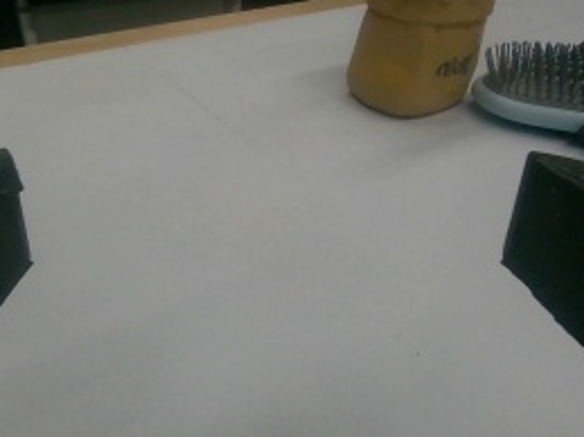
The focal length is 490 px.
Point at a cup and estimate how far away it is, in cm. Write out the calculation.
Location: (422, 39)
Edges: (362, 24), (477, 56)
Span in the image = sqrt((477 - 362)**2 + (56 - 24)**2) = 119 px
Actual span ~ 7.5 cm
Depth = focal length * actual span / span in the image = 490 * 7.5 / 119 = 30.9 cm
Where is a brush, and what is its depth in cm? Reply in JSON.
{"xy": [553, 86], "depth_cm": 30.1}
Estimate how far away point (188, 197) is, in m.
0.242
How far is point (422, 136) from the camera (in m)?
0.298
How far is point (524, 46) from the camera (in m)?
0.325
